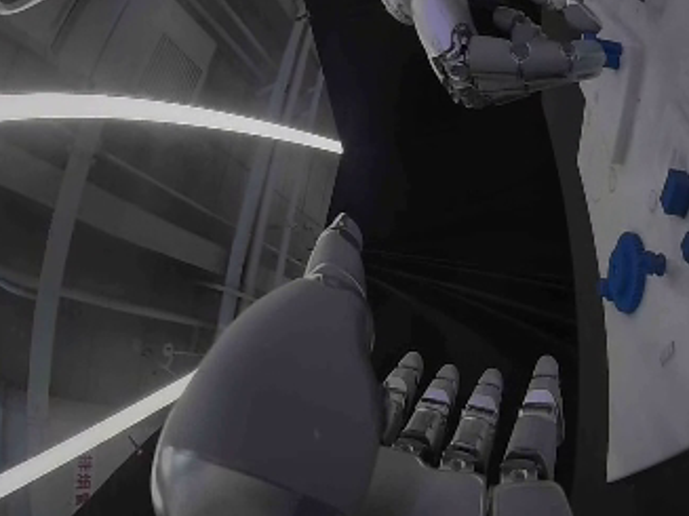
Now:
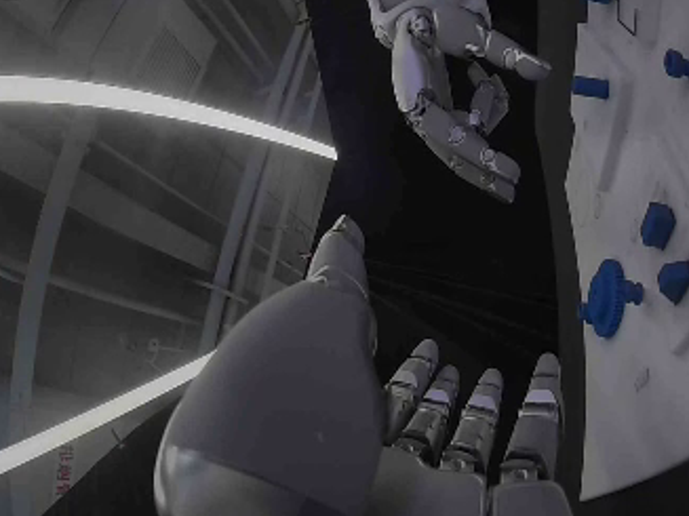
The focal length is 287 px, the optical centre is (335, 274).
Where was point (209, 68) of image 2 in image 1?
[210, 71]
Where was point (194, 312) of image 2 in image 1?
[207, 315]
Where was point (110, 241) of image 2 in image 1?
[120, 250]
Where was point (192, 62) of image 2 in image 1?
[193, 66]
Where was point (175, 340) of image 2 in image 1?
[189, 344]
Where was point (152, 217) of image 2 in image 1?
[161, 224]
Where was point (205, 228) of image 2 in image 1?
[214, 231]
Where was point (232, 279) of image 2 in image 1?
[243, 279]
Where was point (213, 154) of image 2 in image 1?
[219, 157]
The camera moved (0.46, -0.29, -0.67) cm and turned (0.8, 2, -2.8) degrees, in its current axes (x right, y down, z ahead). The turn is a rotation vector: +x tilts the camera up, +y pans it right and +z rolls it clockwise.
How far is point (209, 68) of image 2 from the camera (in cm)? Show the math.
In image 1: (210, 71)
Lens distortion: too large to triangulate
Depth by eye ≈ 232.8 cm
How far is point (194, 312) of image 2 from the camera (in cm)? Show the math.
In image 1: (207, 315)
Lens distortion: too large to triangulate
Depth by eye ≈ 234.4 cm
